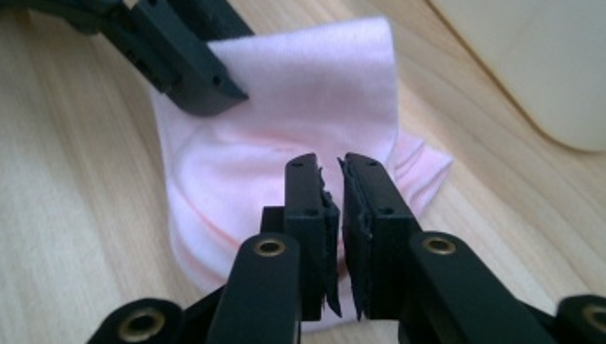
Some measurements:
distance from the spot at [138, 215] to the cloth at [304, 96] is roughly 75 mm
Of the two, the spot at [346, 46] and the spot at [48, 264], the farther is the spot at [48, 264].
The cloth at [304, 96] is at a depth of 107 mm.
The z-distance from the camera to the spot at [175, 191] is 123 mm.
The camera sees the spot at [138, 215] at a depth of 135 mm.
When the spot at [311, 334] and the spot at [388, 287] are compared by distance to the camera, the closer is the spot at [388, 287].
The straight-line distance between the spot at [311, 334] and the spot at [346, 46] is 90 mm.
